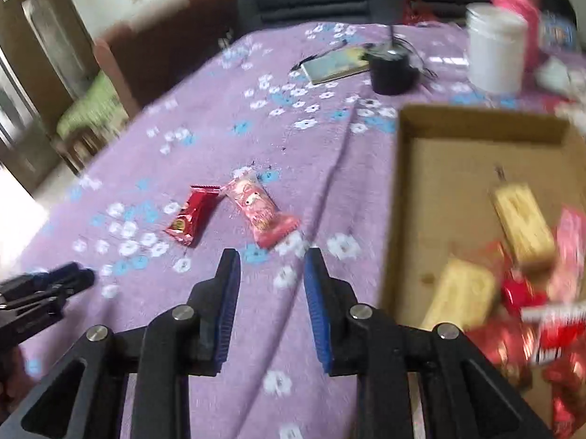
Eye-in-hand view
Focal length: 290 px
* **d(the white jar at (496,53), the cardboard box at (482,115)) (mm):** 116
* **viewer distance to the flat card at (336,65) (mm):** 437
* **the red snack packet at (192,216) width across (mm):** 29
* **measured distance the purple flowered tablecloth at (227,129) to the red snack packet at (192,216) (mm):** 161
* **deeper object, the white jar at (496,53) vs the purple flowered tablecloth at (227,129):** purple flowered tablecloth
